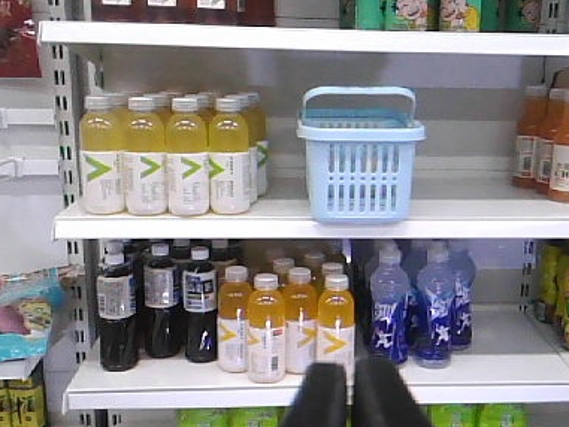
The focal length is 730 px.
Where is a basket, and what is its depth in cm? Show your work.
Location: (360, 167)
Endpoints: (305, 156), (415, 156)
Span in the image = 415 - 305 = 110 px
Physical span: about 14.5 cm
Distance = focal length * physical span / span in the image = 730 * 14.5 / 110 = 96.2 cm
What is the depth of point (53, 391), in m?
1.335
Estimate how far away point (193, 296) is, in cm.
110.7
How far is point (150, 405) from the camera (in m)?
1.055
